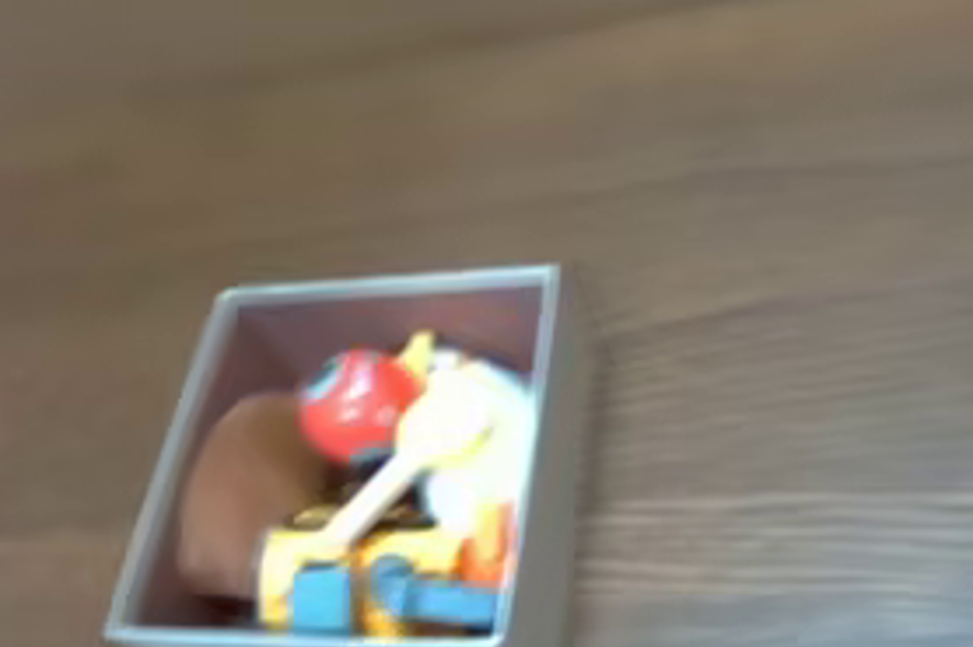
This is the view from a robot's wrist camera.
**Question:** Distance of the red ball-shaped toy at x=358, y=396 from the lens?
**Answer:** approx. 55.5 cm

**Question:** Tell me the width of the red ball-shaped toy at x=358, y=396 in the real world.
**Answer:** approx. 4.9 cm

